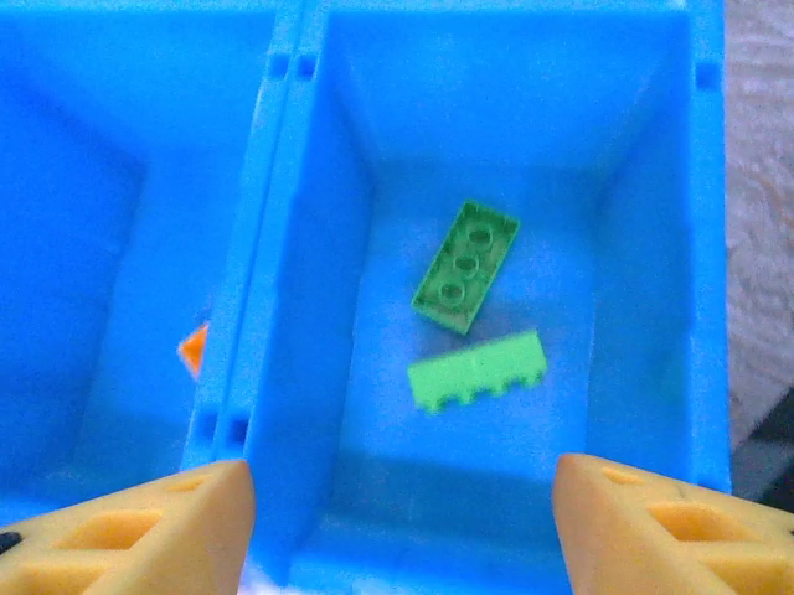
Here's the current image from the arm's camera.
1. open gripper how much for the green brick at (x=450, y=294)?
0.03 m
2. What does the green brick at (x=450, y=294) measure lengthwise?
0.07 m
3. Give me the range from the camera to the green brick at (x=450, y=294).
0.26 m
